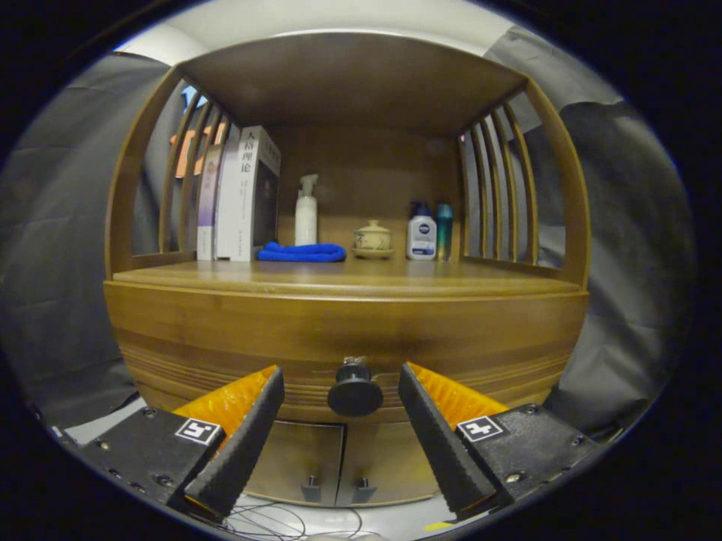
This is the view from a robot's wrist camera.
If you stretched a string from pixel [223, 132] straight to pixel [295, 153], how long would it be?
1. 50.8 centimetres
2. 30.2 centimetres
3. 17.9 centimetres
3
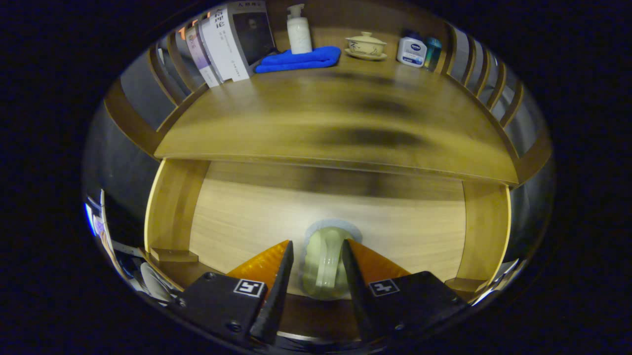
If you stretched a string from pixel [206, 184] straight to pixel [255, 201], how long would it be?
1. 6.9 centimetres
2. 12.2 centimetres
2
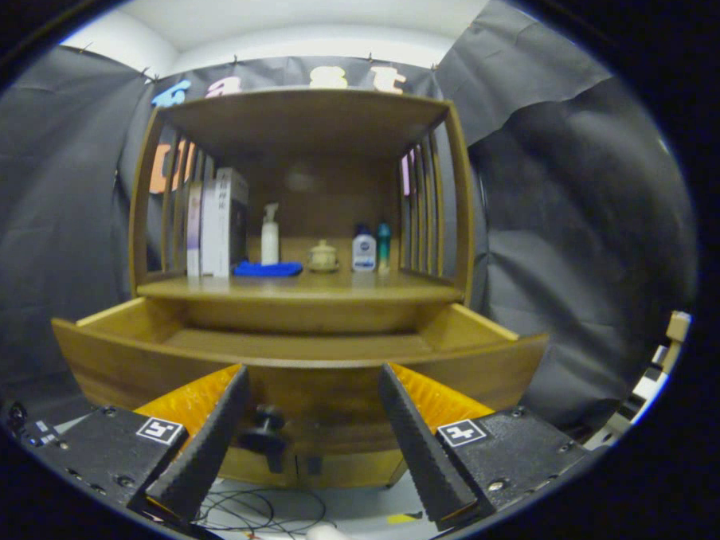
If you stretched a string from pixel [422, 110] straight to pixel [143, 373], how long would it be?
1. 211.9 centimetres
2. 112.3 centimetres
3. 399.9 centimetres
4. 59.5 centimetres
4
